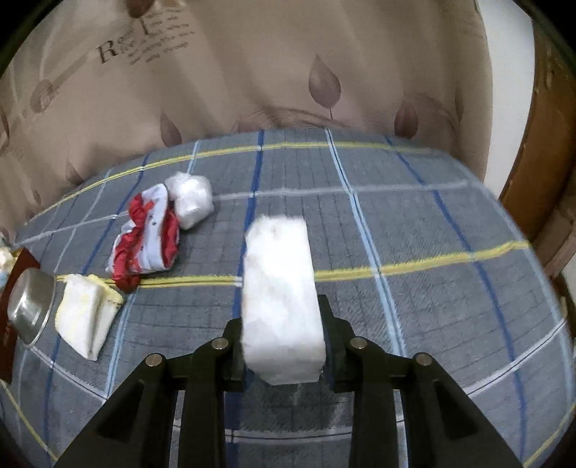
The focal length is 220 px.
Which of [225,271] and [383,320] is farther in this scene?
[225,271]

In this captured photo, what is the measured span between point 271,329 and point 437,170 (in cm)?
31.7

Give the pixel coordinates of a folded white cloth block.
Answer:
(277, 281)

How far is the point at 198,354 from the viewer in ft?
0.23

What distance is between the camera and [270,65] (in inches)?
9.96

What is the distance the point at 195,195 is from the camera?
197mm

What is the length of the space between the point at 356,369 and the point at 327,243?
4.91 inches

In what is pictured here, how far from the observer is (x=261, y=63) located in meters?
0.25

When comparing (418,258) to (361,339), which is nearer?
(361,339)

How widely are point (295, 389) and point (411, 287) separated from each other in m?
0.11

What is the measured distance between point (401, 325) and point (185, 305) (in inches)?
6.15

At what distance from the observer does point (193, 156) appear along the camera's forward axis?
306mm

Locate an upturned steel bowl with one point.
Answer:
(30,306)

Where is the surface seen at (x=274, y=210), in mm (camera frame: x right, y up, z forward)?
(-12, 34, 217)

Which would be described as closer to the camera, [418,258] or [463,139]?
[418,258]

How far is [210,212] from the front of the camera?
215mm

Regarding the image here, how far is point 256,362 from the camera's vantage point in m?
0.07

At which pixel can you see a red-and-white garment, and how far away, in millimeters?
(147, 238), 164 millimeters

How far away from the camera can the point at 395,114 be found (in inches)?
12.19

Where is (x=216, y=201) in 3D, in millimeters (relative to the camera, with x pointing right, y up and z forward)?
(-78, 47, 235)
